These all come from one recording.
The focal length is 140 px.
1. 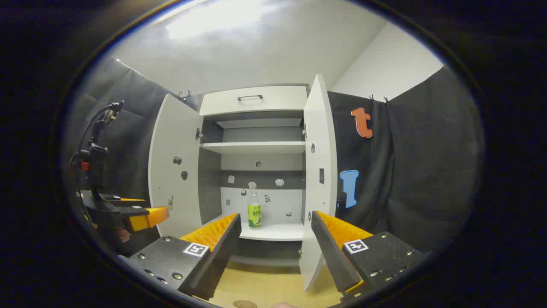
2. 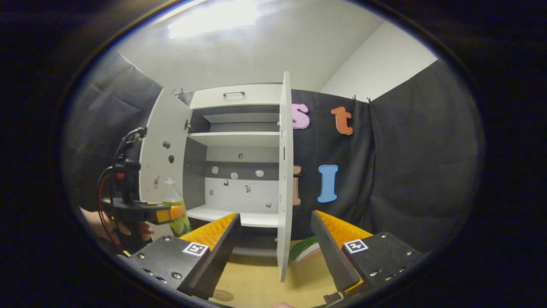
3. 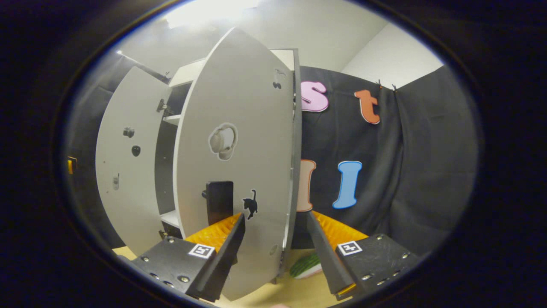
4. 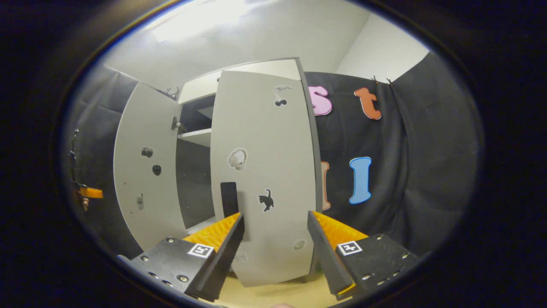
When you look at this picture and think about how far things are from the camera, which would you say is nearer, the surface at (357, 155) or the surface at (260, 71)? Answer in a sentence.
The surface at (260, 71) is nearer.
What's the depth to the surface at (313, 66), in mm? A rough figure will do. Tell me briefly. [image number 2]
About 1684 millimeters.
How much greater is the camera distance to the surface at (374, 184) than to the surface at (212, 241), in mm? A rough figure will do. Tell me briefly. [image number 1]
Roughly 727 millimeters farther from the camera.
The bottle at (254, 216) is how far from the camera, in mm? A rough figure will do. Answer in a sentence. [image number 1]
The depth is 607 millimeters.
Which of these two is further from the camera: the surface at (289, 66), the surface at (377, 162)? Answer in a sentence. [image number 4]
The surface at (377, 162) is farther.
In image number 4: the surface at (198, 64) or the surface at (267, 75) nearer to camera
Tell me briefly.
Going with the surface at (267, 75).
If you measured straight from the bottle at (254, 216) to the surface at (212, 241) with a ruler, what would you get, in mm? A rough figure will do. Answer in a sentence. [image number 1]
I'd say 585 millimeters.
